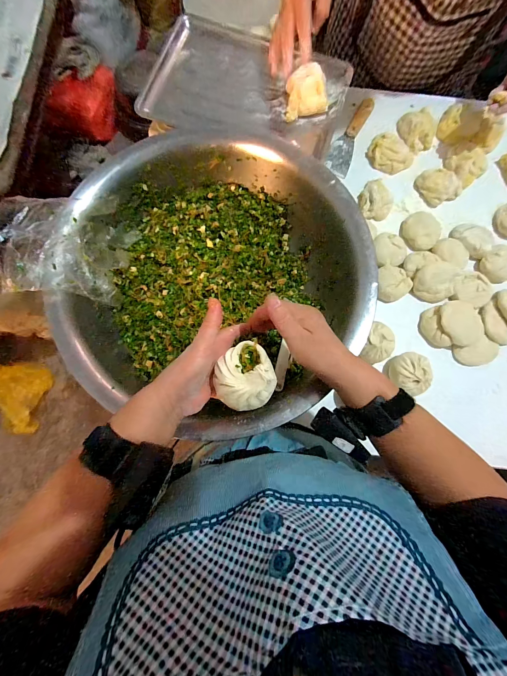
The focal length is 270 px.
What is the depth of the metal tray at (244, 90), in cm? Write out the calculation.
Opposite edges: (154, 63), (336, 118)
Real size ≈ 33.6 cm
Apparent size = √((336 - 154)² + (118 - 63)²) = 190 px
Depth = focal length · real size / apparent size = 270 · 33.6 / 190 = 47.7 cm
